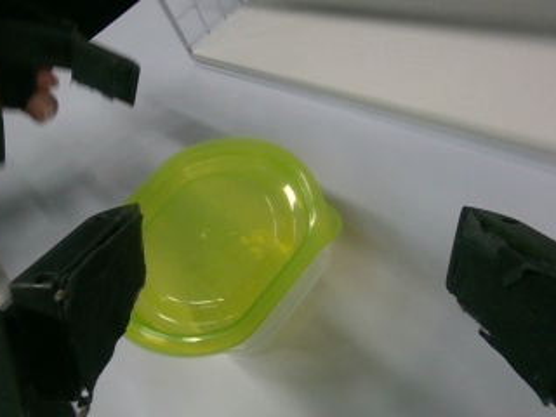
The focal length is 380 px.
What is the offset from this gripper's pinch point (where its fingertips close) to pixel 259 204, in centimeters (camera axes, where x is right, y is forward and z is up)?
(-1.1, 5.3, 0.8)

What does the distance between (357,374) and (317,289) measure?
45mm

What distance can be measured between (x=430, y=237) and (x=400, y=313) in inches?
1.71

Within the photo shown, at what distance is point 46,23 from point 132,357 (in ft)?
0.621

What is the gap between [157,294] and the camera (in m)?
0.155

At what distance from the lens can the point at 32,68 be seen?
0.202m

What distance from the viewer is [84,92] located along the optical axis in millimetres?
408

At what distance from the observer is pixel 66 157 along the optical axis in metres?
0.344

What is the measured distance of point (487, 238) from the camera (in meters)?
0.077

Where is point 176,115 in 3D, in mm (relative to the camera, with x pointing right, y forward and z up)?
(-89, 326, 81)

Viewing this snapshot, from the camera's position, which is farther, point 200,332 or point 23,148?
point 23,148

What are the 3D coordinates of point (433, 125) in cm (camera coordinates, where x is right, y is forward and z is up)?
(9.2, 22.9, 4.9)

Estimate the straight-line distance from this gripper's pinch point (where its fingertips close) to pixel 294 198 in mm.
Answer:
47

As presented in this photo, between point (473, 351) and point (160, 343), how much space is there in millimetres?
128

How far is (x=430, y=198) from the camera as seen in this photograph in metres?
0.208

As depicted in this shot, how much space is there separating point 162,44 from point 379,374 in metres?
0.397

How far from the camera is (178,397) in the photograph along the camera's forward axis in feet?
0.611

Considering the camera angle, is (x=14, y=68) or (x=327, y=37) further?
(x=327, y=37)

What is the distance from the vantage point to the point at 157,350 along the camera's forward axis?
0.451ft

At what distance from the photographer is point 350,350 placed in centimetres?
17.6

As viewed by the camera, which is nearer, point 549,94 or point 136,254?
point 136,254

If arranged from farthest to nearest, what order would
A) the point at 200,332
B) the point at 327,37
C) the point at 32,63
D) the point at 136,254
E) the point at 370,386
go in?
the point at 327,37, the point at 32,63, the point at 370,386, the point at 200,332, the point at 136,254

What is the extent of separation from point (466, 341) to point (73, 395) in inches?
6.13

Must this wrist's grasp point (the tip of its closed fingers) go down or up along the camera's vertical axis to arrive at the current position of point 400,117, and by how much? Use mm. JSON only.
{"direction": "up", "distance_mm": 64}

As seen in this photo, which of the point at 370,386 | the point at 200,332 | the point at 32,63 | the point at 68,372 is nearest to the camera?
the point at 68,372

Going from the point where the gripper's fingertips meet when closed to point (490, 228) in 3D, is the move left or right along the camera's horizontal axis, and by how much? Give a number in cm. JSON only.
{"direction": "right", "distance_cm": 4.0}

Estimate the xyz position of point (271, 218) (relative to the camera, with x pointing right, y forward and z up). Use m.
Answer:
(-0.003, 0.159, -0.004)
